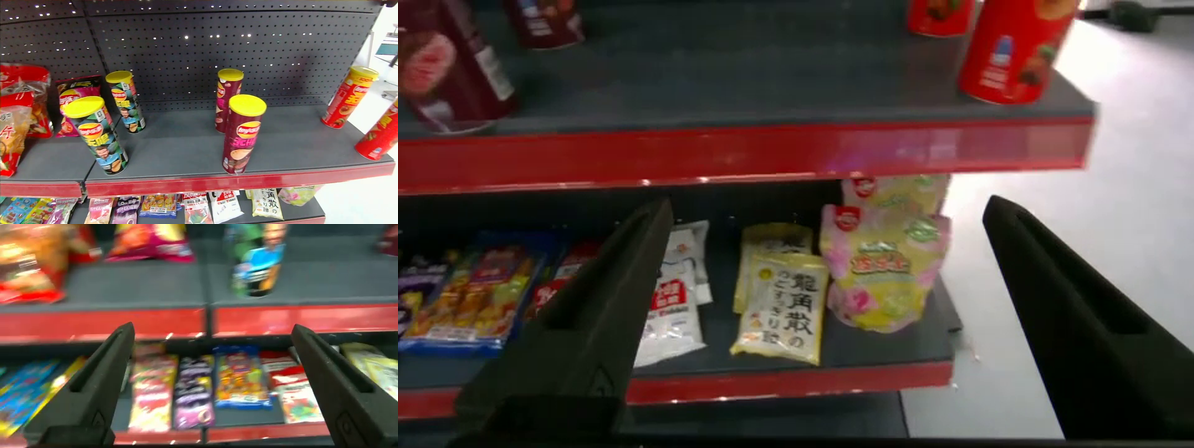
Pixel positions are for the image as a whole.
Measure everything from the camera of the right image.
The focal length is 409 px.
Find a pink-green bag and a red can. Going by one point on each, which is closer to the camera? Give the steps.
Pink-green bag: at (882, 269), depth: about 58.2 cm
Red can: at (1020, 50), depth: about 28.7 cm
Comparison: 28.7 < 58.2
Closer: red can
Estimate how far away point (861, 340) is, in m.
0.645
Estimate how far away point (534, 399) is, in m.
0.060
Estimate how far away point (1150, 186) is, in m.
1.807
